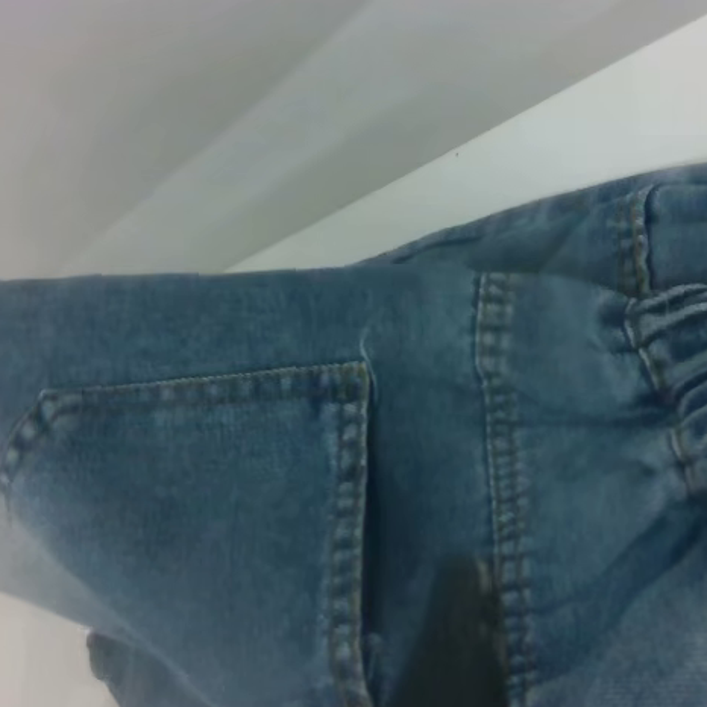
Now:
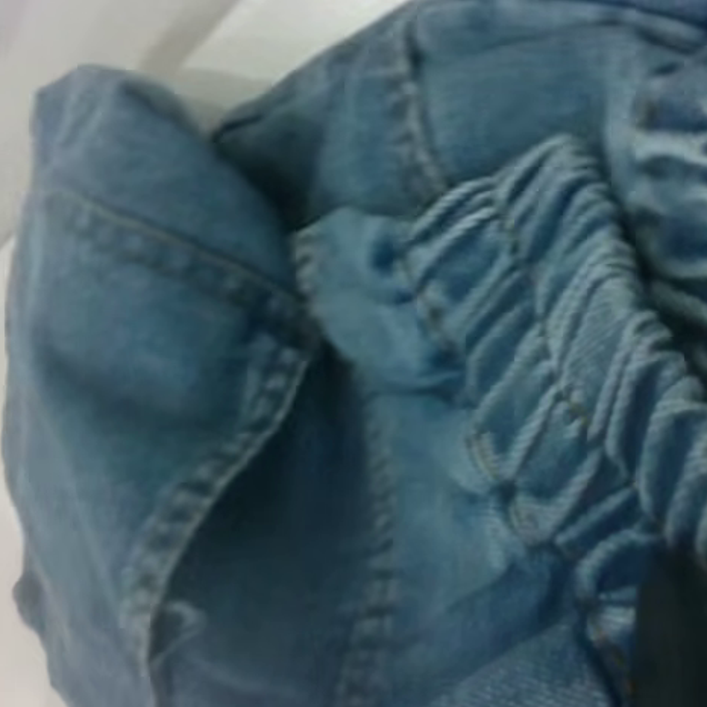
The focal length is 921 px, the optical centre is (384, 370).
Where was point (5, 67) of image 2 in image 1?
[186, 171]
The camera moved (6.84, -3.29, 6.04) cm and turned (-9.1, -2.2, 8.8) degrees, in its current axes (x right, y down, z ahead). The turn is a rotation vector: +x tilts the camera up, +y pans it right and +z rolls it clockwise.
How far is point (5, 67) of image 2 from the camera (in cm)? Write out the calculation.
In image 1: (186, 171)
Lens distortion: small
Without the rotation = (186, 171) rotated by (9.1, 2.2, -8.8) degrees = (174, 46)
Shift in x = 174 - 5 = 169 px
Pixels from centre = 174 - 384 = -210 px
Depth = (focal length × move right - pixels from centre × move ahead) / shift = (921 × 6.84 - (-210) × 6.04) / 169 = (6299.64 - (-1268.4)) / 169 = 7568.04 / 169 = 44.8 cm
